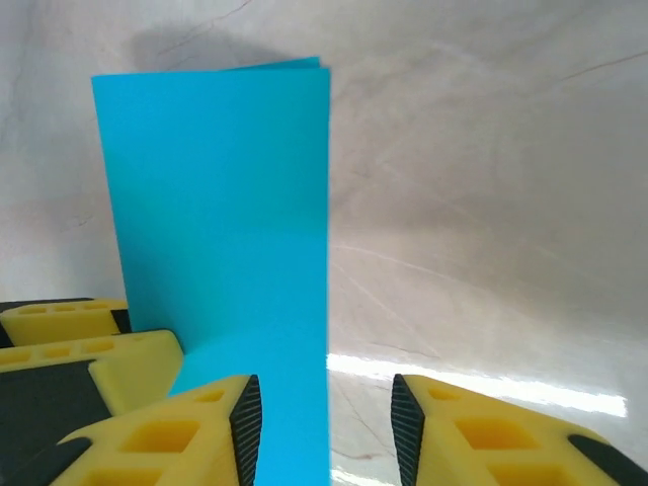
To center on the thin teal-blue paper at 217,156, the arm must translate left.
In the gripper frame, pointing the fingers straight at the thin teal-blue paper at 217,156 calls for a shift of 1.5 inches to the left and 1.5 inches up.
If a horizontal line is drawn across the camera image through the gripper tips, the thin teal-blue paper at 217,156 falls above it.
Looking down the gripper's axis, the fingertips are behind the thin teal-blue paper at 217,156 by 2.7 inches.
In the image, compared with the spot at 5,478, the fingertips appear higher.
